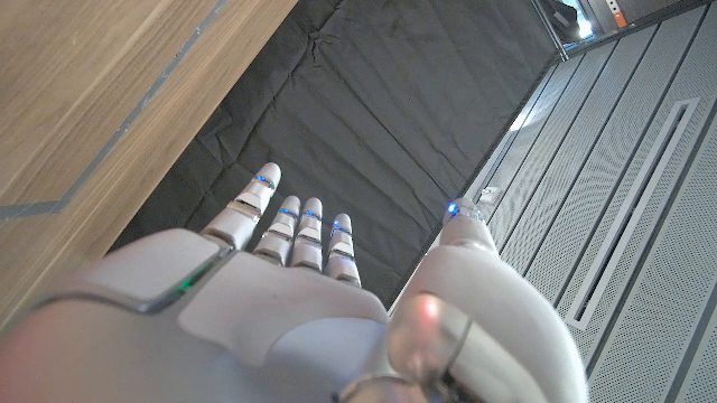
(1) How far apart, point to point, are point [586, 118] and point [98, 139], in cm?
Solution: It comes to 236.0 cm.
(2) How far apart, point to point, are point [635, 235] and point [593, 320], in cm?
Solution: It comes to 41.0 cm.
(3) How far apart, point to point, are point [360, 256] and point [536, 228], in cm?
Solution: It comes to 123.7 cm.
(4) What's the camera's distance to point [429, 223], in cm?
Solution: Somewhere near 101.2 cm.
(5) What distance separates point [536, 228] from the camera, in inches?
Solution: Estimated at 59.5 in.
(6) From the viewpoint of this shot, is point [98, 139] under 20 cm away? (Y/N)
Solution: N
